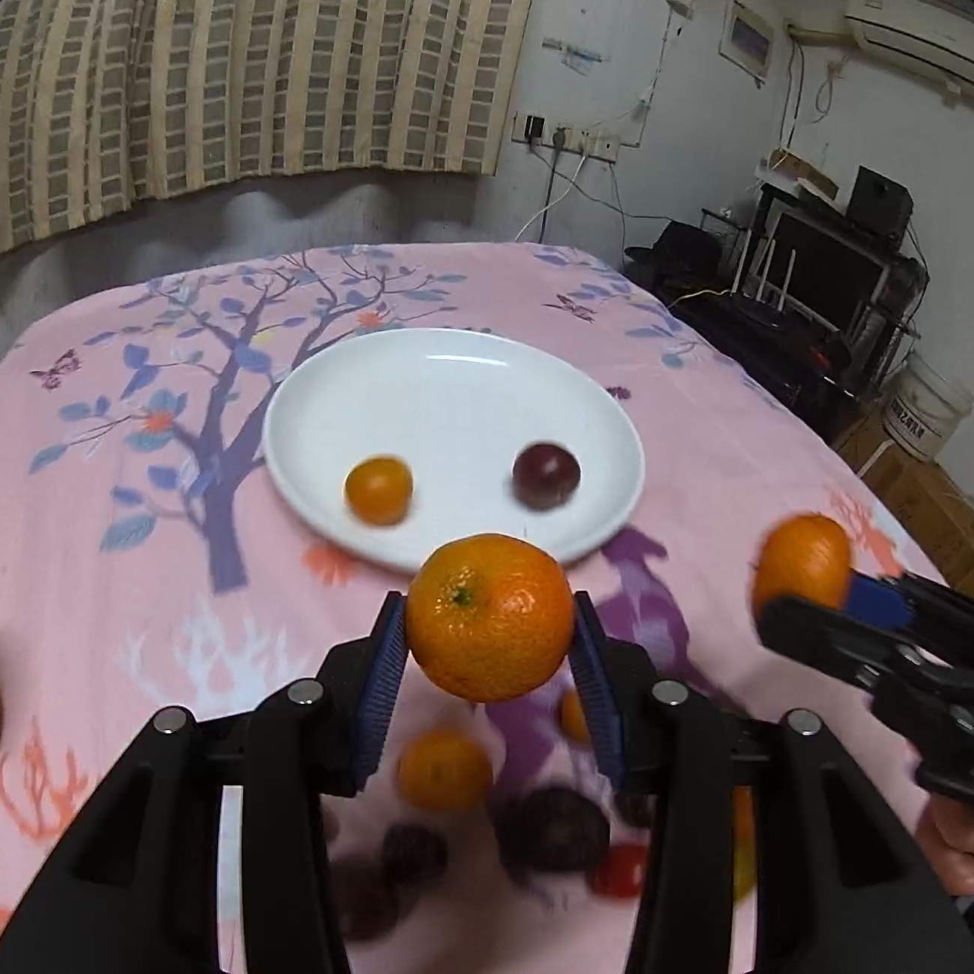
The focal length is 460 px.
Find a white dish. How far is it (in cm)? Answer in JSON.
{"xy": [452, 401], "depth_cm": 36.0}
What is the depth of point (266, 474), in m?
0.277
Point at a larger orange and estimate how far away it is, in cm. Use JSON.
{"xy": [490, 612], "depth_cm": 10.1}
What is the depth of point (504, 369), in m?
0.386
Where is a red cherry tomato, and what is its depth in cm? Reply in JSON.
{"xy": [619, 877], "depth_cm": 13.0}
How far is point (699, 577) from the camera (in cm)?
27.6
